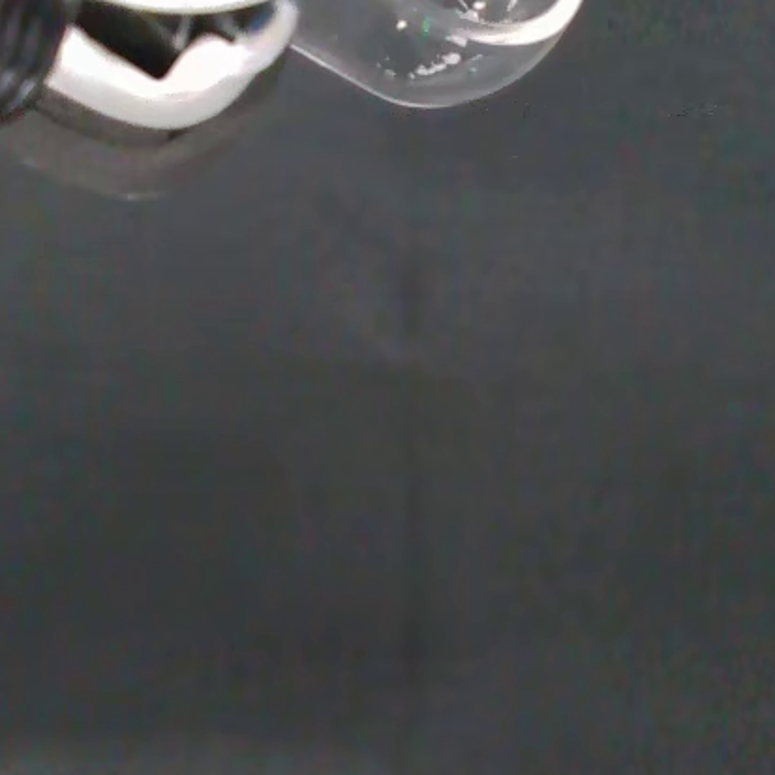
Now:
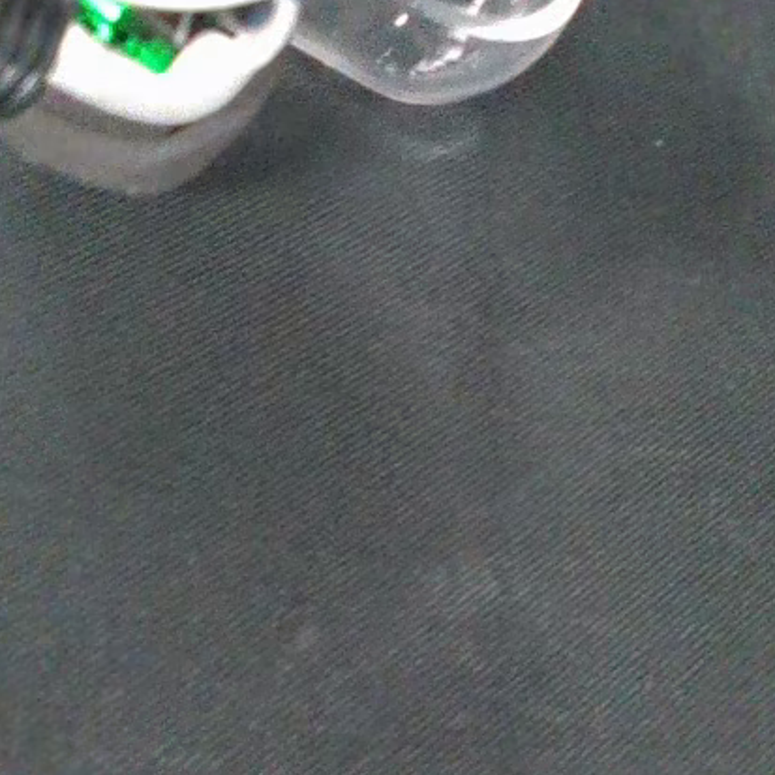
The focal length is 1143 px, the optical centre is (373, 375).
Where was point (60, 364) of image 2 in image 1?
[181, 278]
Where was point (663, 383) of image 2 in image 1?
[513, 291]
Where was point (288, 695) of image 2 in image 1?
[302, 446]
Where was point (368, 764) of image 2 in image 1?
[344, 481]
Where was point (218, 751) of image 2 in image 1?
[267, 471]
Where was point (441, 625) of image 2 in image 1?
[383, 416]
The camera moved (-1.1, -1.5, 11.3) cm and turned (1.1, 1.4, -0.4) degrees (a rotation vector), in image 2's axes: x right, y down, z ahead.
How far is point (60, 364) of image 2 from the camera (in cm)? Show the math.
Same point in image 1: (181, 278)
Lens distortion: small
With the camera's turn undone = (181, 278) rotated by (-1.1, -1.4, 0.4) degrees = (153, 298)
Disparity in x = 153 - 60 = 93 px
Pixels from centre = 153 - 373 = -220 px
Depth = (focal length × move right - pixels from centre × move ahead) / disparity = (1143 × (-1.1) - (-220) × 11.3) / 93 = (-1257.3 - (-2486)) / 93 = 1228.7 / 93 = 13.2 cm
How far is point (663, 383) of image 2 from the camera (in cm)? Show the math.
Same point in image 1: (513, 291)
Lens distortion: small
With the camera's turn undone = (513, 291) rotated by (-1.1, -1.4, 0.4) degrees = (485, 314)
Disparity in x = 485 - 663 = -178 px
Pixels from centre = 485 - 373 = 112 px
Depth = (focal length × move right - pixels from centre × move ahead) / disparity = (1143 × (-1.1) - 112 × 11.3) / (-178) = (-1257.3 - 1265.6) / (-178) = -2522.9 / (-178) = 14.2 cm
